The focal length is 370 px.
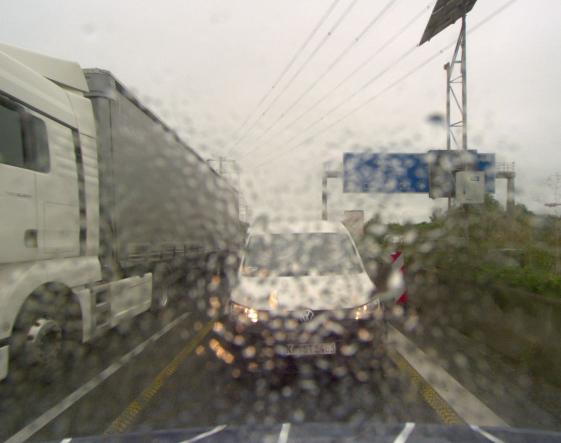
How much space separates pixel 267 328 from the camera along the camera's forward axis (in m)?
3.49

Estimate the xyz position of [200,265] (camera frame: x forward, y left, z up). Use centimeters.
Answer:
(1187, 258, -146)

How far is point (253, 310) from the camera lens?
374 centimetres

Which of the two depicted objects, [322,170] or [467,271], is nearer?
[467,271]

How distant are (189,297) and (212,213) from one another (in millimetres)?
3082

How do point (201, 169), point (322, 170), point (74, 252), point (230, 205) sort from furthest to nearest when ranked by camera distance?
point (322, 170) > point (230, 205) > point (201, 169) > point (74, 252)

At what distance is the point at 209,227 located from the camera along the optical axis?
38.7 ft

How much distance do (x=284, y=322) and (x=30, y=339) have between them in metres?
2.58

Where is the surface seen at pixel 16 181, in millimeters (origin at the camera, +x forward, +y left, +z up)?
(3686, 2594, 381)

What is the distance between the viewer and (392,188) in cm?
3868

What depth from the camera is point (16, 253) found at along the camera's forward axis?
11.7 ft

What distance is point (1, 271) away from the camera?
3.36 meters

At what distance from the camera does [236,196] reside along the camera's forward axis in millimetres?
17911

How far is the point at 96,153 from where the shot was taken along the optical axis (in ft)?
17.6

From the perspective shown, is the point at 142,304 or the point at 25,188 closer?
the point at 25,188

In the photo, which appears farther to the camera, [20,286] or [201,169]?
[201,169]

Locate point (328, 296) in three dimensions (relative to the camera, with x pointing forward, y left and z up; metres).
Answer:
(3.97, -0.53, -0.83)

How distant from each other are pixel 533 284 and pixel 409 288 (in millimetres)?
3232

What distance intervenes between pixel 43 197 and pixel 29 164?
1.16 feet

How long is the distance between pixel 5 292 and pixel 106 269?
185 centimetres

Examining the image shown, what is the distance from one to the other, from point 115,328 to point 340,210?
1962 cm

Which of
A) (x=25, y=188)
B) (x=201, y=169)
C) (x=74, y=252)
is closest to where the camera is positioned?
(x=25, y=188)

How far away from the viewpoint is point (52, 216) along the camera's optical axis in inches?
161
